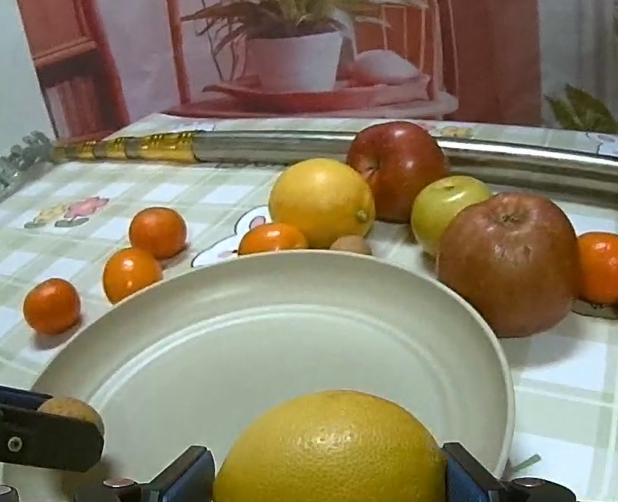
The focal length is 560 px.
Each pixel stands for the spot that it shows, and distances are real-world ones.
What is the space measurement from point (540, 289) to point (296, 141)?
0.904ft

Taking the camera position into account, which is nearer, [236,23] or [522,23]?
[522,23]

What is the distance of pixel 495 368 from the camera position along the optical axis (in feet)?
0.630

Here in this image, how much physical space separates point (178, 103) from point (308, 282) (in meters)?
0.680

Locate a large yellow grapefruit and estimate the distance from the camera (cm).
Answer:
(330, 489), 11.0 cm

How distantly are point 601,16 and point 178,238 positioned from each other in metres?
0.558

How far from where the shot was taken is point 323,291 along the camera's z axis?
273mm

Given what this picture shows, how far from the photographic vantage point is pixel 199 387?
240mm

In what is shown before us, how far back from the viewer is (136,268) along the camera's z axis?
0.297 m

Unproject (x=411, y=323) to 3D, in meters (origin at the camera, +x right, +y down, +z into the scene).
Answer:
(0.045, 0.031, 0.242)

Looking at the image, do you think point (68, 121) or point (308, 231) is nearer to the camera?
point (308, 231)

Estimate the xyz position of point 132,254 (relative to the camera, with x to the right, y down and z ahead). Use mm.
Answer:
(-98, 1, 304)

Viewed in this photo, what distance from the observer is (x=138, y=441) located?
0.217 meters

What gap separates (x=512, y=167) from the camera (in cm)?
36.4

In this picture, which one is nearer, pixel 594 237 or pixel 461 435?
pixel 461 435

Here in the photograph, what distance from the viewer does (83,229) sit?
1.416 ft

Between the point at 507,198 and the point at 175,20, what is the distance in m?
0.705

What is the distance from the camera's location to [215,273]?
284 mm
